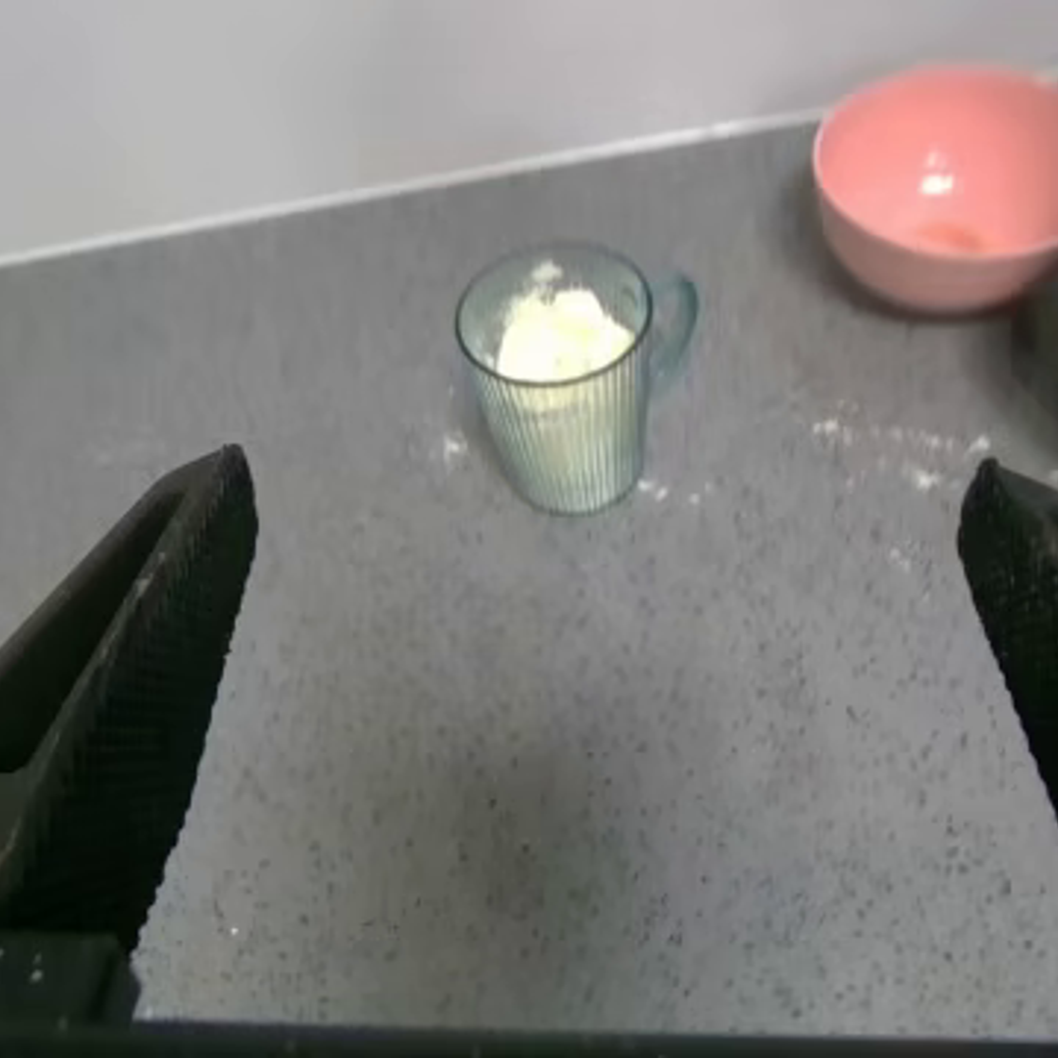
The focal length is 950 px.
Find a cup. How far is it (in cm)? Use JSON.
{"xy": [562, 421], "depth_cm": 40.1}
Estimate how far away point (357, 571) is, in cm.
47.8
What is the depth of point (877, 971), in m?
0.35
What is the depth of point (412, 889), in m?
0.39
